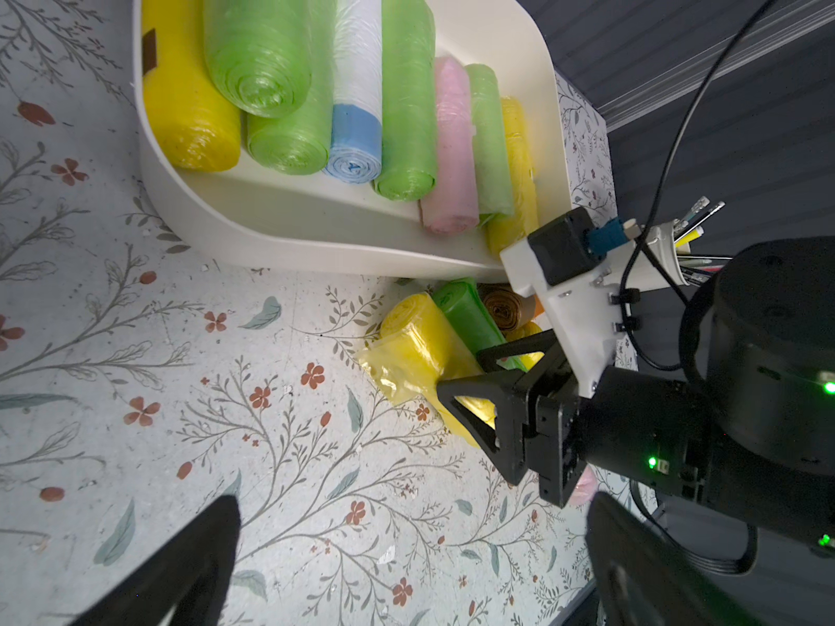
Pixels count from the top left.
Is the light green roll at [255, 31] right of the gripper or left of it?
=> Left
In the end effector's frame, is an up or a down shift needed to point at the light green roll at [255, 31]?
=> Up
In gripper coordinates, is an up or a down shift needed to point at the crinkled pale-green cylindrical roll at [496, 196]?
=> Up
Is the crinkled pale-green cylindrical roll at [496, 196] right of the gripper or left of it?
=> Right
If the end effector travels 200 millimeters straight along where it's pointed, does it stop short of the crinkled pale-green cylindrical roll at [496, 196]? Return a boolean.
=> True
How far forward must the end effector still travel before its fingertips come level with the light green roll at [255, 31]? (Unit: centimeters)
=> About 12.7 centimeters
